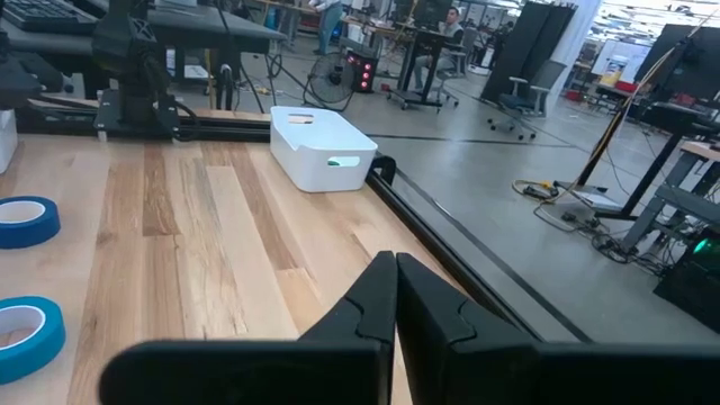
Report the distance the carried roll seen at (28, 213) lies ahead of the fingertips along the gripper's heading.
Answer: 25.1cm
From the jaws, how far left or right is the carried roll seen at (28, 213)?
Answer: 35.4cm to the left
